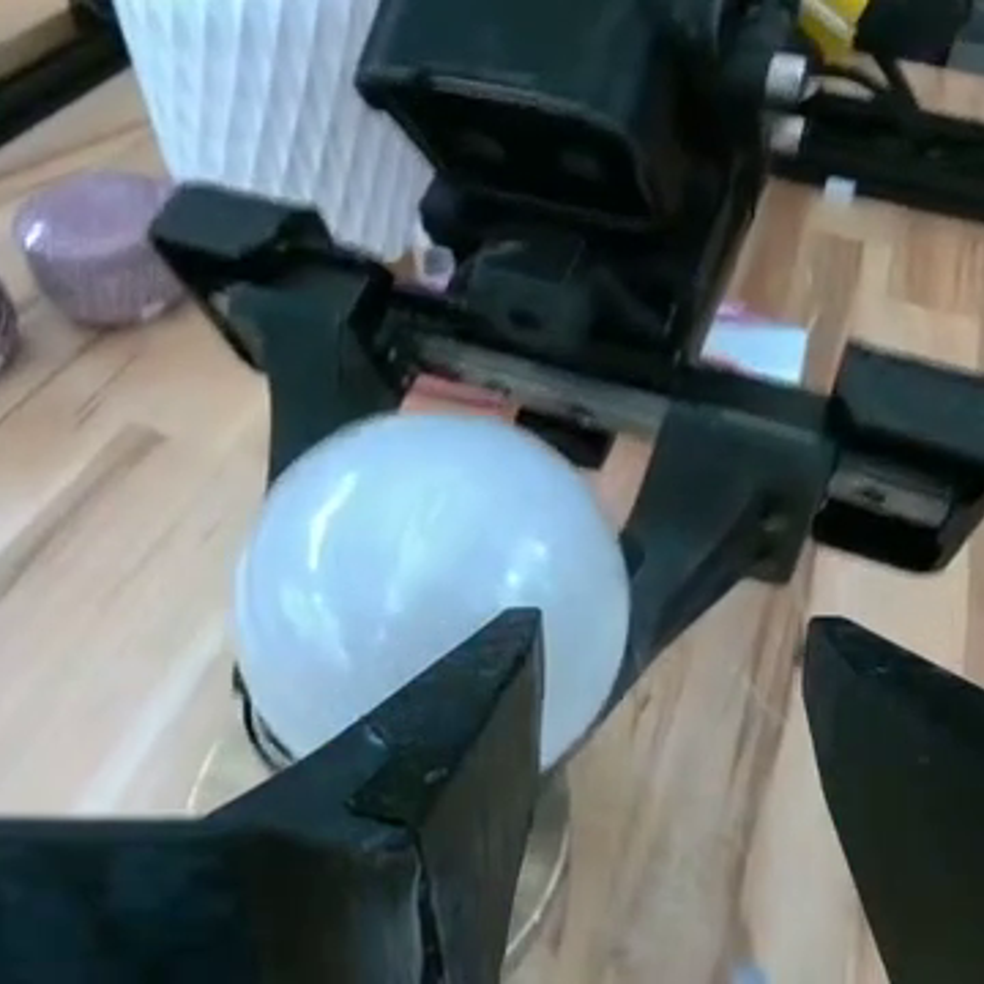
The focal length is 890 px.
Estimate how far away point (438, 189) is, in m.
0.182
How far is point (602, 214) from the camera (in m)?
0.171
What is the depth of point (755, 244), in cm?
43.2
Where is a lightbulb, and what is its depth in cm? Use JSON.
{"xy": [427, 591], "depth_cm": 13.4}
